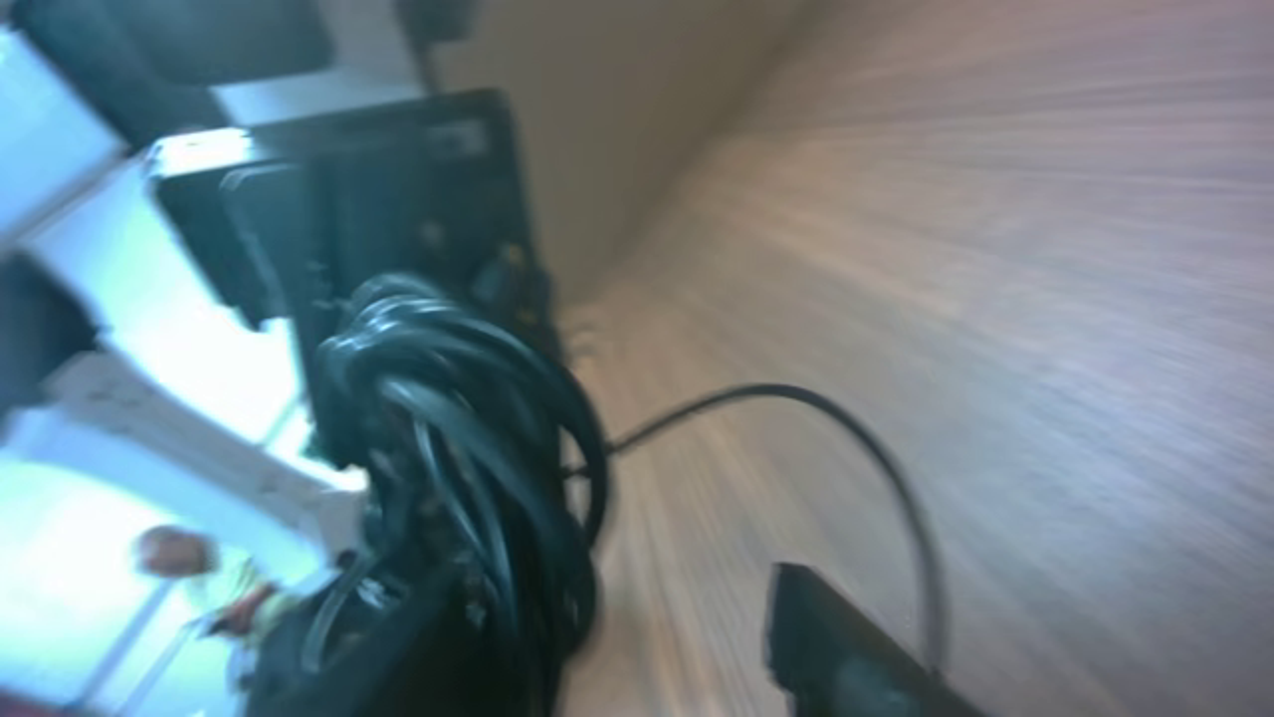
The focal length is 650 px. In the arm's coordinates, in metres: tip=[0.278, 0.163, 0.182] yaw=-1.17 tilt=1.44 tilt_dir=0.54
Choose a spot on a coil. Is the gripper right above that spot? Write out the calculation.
Coil: pixel (468, 431)
Where the gripper would land: below the image
Gap right in the image ≈ -0.004 m
Gap up in the image ≈ 0.017 m
Image right, in the arm's axes = (cos(yaw), sin(yaw)) = (cos(-1.17), sin(-1.17)) = (0.390, -0.921)
Image up, in the arm's axes = (-sin(yaw), cos(yaw)) = (0.921, 0.390)
Move = gap right * image right + gap up * image up = -0.004 * (0.390, -0.921) + 0.017 * (0.921, 0.390) = (0.014, 0.010) m
Goal = tip + move = (0.278, 0.163) + (0.014, 0.010) = (0.292, 0.173) m
Length of the move = sqrt(0.014^2 + 0.010^2) = 0.017 m
Lined up (within 0.02 m)? 0.017 < 0.02, so yes
